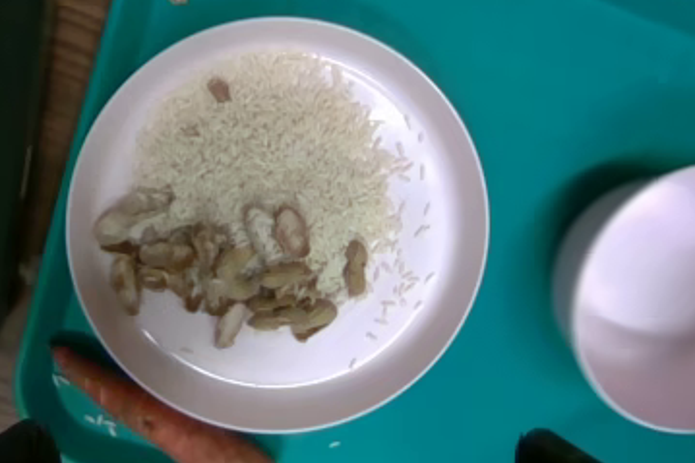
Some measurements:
[request] How wide is the white plate @ x=275, y=384 from the gripper's point of view, in m?
[reply] 0.19 meters
[request] how far apart the teal tray @ x=620, y=76 and the white plate @ x=275, y=384
(Unit: m)
[reply] 0.22 meters
